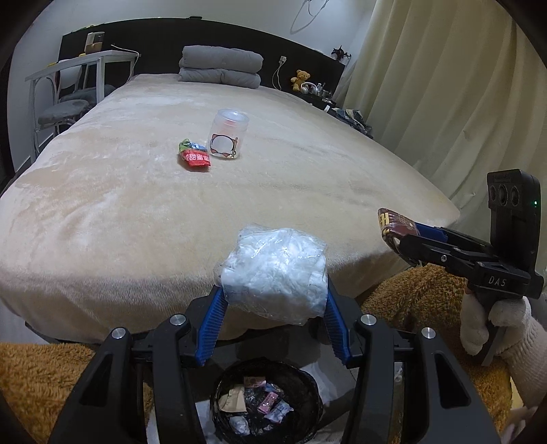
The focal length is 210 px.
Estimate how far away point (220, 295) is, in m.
0.10
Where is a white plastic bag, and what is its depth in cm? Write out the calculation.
Pixel: (274, 275)
Endpoints: (221, 266), (327, 281)
Apparent size = √((327 - 221)² + (281 - 266)²) = 107 px
Real size ≈ 5.2 cm
Distance from the camera = focal length · real size / apparent size = 210 · 5.2 / 107 = 10.2 cm
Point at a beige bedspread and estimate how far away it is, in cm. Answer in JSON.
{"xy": [112, 235], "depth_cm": 16.6}
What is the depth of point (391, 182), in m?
0.56
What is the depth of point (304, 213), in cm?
30.5
